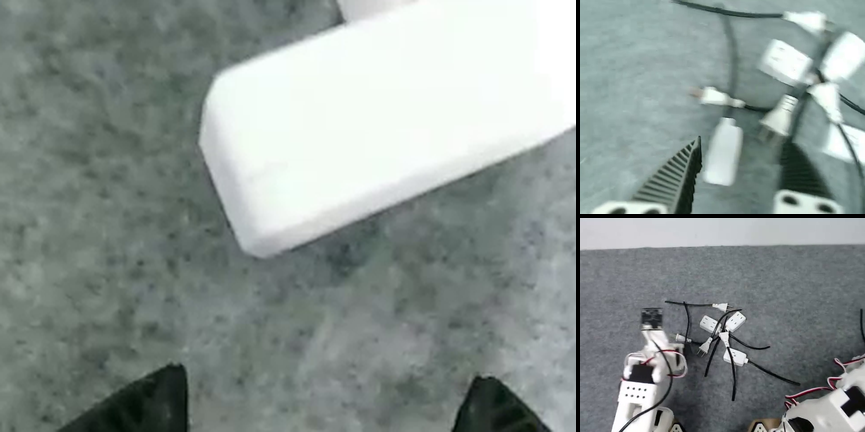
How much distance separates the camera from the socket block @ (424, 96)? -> 3.5 inches.
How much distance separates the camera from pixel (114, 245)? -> 4.8 inches.
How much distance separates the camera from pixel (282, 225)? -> 3.4 inches.
